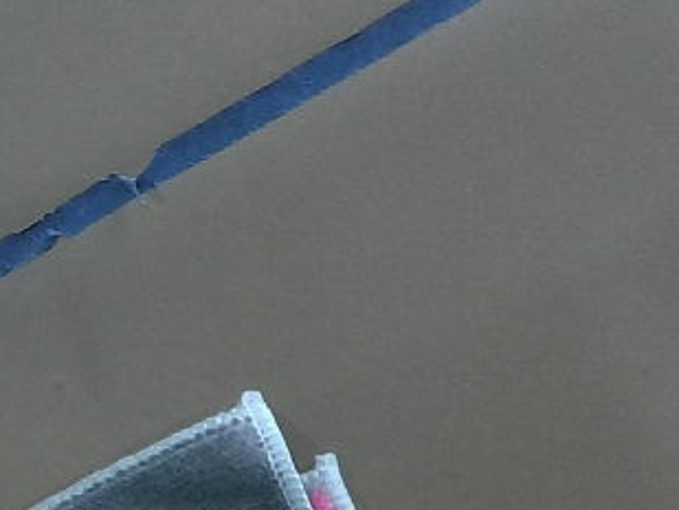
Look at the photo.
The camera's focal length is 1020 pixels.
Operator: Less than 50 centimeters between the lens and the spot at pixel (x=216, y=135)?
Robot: yes
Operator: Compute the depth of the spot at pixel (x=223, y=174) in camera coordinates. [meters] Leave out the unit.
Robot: 0.296
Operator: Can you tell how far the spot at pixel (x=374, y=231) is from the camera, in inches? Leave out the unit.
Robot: 11.2
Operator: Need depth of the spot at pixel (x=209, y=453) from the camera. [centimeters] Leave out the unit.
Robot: 29.4
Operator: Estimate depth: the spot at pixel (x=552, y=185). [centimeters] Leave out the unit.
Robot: 27.3
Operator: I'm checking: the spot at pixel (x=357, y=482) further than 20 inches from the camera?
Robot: no
